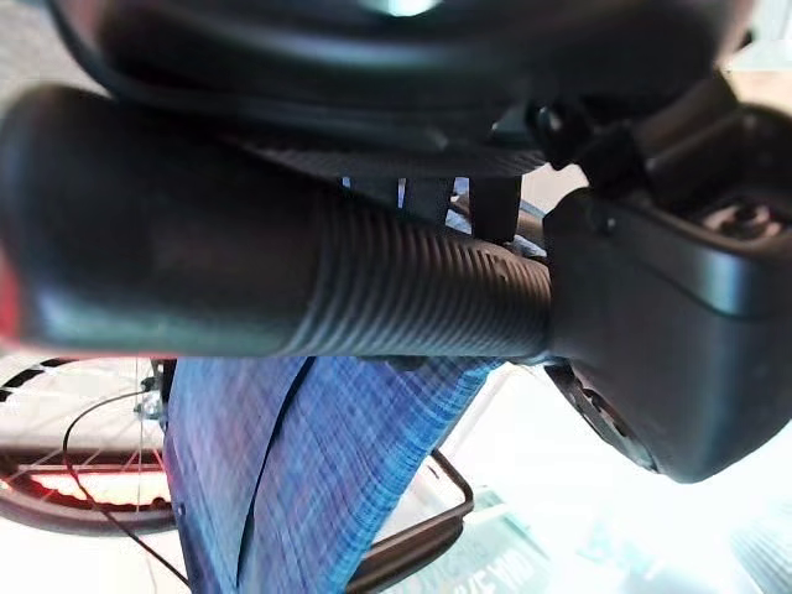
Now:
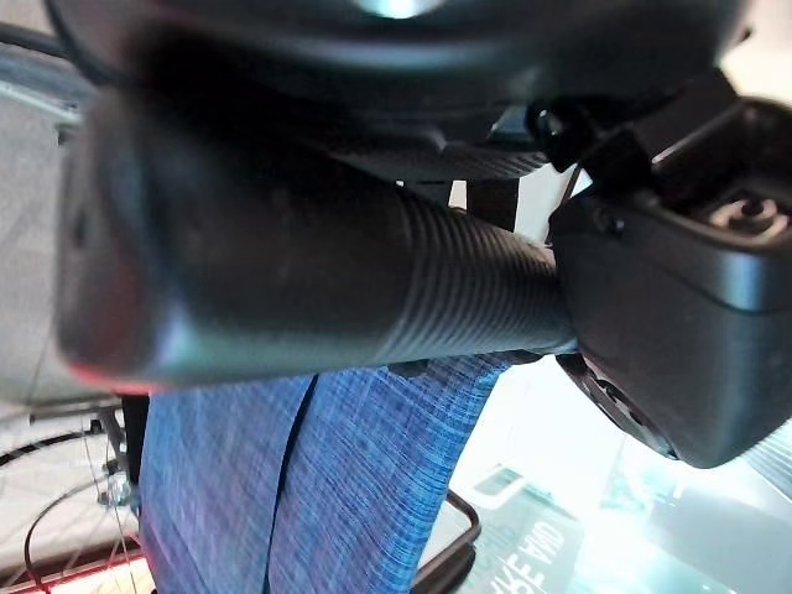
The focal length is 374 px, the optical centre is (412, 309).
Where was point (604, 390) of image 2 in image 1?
[590, 400]
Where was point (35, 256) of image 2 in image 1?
hidden
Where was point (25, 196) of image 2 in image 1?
hidden
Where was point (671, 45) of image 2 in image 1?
on the gripper
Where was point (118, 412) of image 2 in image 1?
hidden
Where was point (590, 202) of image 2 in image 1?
on the gripper
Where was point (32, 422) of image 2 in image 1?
hidden
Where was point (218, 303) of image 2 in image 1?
on the gripper
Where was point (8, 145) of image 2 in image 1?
hidden
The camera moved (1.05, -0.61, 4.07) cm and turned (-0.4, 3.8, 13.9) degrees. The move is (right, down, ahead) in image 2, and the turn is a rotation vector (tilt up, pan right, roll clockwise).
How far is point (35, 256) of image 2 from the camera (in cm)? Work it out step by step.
Same point in image 1: hidden, so can't triangulate
Estimated depth ≈ 58.0 cm
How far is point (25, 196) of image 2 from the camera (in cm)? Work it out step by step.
Same point in image 1: hidden, so can't triangulate
Estimated depth ≈ 54.7 cm
